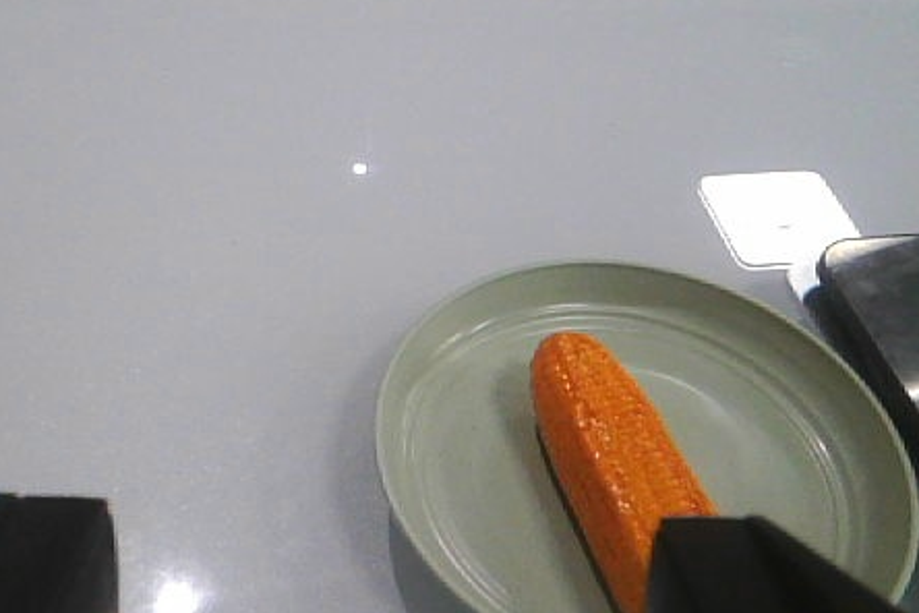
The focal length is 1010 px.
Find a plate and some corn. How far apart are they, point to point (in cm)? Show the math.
Plate: pixel (787, 440), depth ≈ 40.7 cm
Corn: pixel (621, 471), depth ≈ 35.0 cm
Difference in the image plane ≈ 7.9 cm
Depth difference = 40.7 − 35.0 = 5.7 cm
Straight-line distance = √(difference in the image plane² + depth difference²) = √(7.9² + 5.7²) = 9.7 cm
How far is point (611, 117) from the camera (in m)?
0.581
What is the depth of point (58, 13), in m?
0.637
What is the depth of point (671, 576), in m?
0.099
